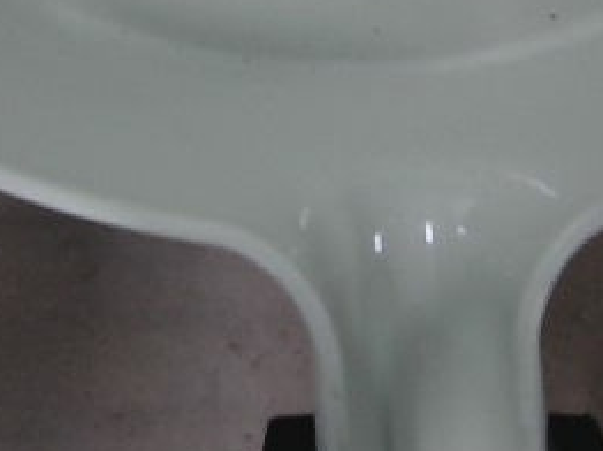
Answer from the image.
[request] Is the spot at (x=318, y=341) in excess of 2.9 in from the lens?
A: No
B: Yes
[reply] B
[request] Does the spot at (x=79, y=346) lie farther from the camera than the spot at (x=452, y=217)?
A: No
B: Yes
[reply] B
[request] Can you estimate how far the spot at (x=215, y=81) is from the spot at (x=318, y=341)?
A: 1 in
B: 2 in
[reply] B
